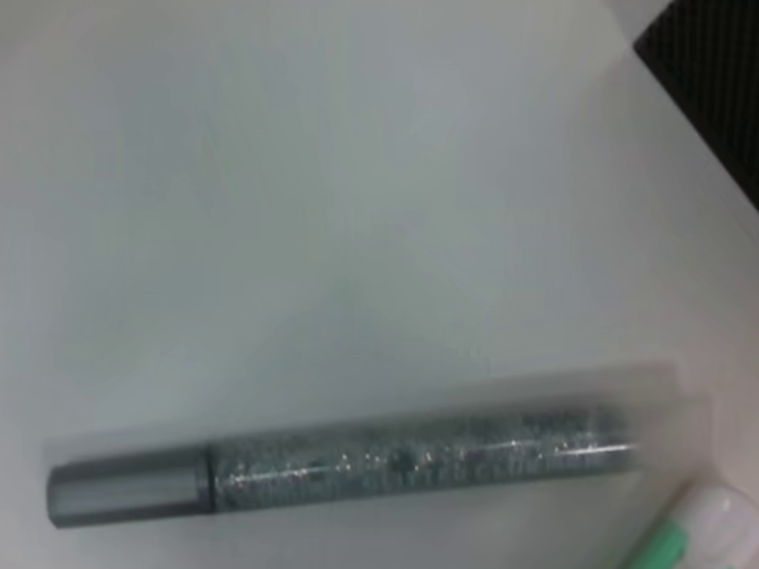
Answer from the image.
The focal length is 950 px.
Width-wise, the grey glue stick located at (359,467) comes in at 1.4cm.
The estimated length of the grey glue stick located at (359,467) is 11.4cm.
